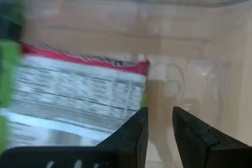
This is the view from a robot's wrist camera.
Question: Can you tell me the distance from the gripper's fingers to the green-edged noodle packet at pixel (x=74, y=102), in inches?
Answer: 3.3

